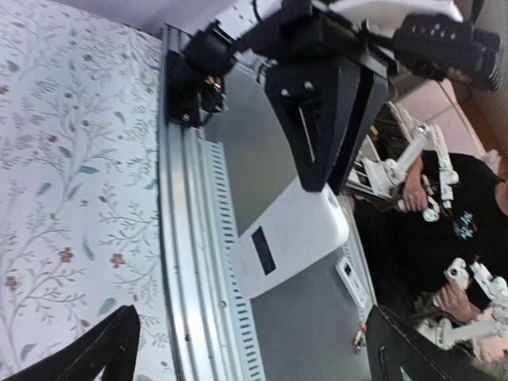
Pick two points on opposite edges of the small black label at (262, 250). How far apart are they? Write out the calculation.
Real span ≈ 3.5 cm
Opposite edges: (256, 231), (270, 271)
Span in the image = √((270 − 256)² + (271 − 231)²) = 42 px
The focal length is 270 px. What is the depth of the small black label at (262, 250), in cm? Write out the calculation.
Depth = focal length × real span / span in the image = 270 × 3.5 / 42 = 22.5 cm
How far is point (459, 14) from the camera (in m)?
0.074
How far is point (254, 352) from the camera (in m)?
0.348
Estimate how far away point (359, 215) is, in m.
0.875
